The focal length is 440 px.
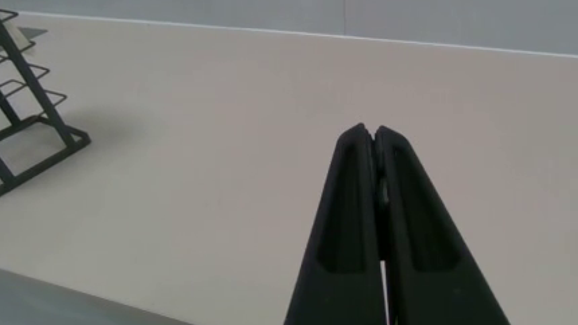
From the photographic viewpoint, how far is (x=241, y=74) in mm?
622

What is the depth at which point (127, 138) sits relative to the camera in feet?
1.775

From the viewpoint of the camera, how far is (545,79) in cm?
51.2

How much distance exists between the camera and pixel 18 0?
105.9 centimetres

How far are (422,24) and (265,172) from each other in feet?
1.375

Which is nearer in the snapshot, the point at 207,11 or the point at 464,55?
the point at 464,55

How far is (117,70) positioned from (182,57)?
0.096 metres

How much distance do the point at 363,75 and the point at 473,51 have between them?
164 millimetres

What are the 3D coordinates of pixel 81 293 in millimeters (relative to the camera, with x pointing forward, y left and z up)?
(382, 168, -107)

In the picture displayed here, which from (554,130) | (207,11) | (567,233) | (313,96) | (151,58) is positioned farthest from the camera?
(207,11)

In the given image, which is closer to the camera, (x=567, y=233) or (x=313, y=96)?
(x=567, y=233)

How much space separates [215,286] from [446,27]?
553mm

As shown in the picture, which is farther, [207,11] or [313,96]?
[207,11]

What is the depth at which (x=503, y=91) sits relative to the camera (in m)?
0.505

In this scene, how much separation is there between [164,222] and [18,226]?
14.7 centimetres

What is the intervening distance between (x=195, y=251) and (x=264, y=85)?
10.68 inches

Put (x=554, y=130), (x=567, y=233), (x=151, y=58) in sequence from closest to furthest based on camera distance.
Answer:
(x=567, y=233)
(x=554, y=130)
(x=151, y=58)

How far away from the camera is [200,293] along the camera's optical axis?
36.2cm

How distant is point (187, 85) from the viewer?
0.619 meters

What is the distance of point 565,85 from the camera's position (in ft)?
1.631

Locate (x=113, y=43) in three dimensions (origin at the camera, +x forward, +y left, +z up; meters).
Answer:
(0.764, 0.291, 0.200)

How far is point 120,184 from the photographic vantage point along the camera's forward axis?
0.480 meters

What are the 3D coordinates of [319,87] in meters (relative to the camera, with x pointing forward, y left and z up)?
(0.566, -0.040, 0.097)
